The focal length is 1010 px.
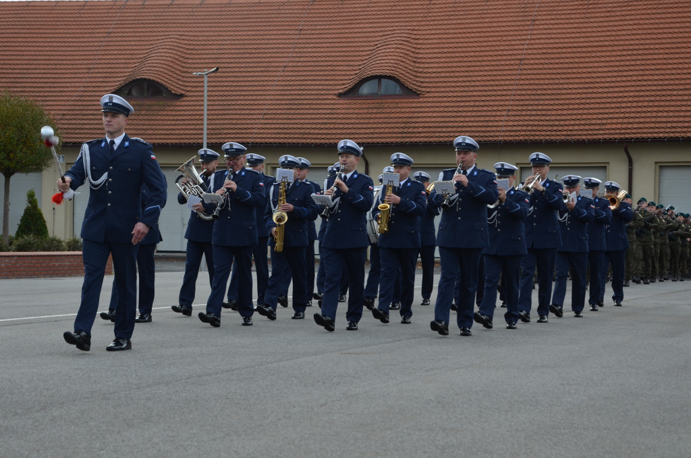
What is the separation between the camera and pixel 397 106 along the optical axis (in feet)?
109

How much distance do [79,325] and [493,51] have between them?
2696cm

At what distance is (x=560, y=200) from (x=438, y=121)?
758 inches

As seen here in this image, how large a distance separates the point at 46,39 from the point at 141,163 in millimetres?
31223

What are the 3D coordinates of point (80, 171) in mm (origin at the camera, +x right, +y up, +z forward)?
(-2368, 516, 9070)

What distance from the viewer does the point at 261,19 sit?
38.2 meters

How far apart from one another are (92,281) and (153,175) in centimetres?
109

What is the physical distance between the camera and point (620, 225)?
17.1m

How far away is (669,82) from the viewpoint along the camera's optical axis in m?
31.0

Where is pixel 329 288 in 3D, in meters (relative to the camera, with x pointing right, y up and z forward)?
(-0.17, -0.65, 11.06)

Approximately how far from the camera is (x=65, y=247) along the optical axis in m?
23.9

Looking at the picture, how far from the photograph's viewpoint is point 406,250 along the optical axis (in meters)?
12.7

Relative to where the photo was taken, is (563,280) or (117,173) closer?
(117,173)

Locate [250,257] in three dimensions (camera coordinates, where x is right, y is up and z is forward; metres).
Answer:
(-1.14, -0.35, 12.23)

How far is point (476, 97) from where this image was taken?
32531 millimetres

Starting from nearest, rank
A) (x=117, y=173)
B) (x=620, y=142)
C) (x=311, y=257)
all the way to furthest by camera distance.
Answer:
(x=117, y=173) → (x=311, y=257) → (x=620, y=142)

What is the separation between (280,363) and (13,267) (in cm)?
1407

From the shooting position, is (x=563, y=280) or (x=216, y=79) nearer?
(x=563, y=280)

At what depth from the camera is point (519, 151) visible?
31.5 metres

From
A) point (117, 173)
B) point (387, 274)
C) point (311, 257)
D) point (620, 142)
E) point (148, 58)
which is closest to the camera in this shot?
point (117, 173)

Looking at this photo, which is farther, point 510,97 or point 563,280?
point 510,97

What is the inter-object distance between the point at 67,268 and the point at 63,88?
51.5ft

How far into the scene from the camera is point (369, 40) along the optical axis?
35938 mm
